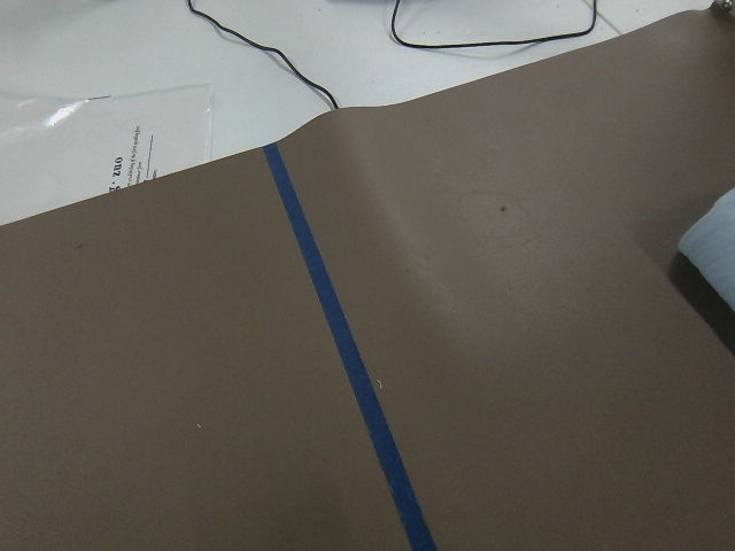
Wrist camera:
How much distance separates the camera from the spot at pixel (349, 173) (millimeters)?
352 mm
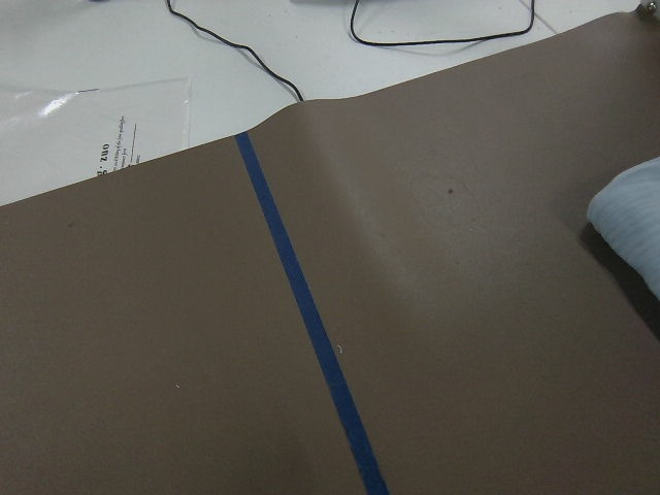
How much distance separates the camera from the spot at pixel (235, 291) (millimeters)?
300 mm
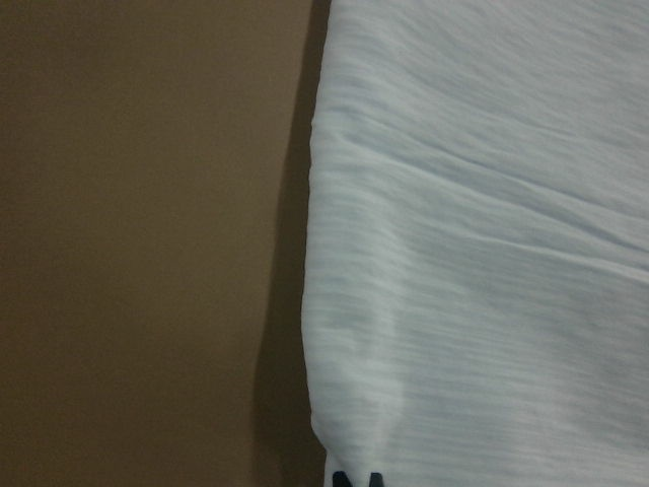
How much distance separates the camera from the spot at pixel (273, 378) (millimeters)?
165 mm
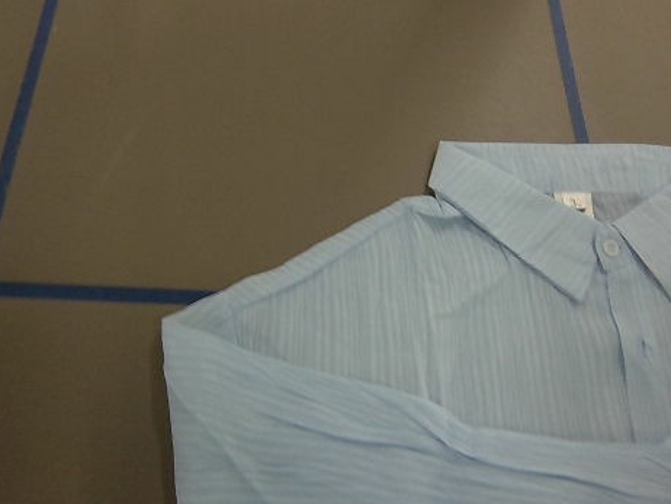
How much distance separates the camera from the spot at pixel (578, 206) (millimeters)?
462 mm
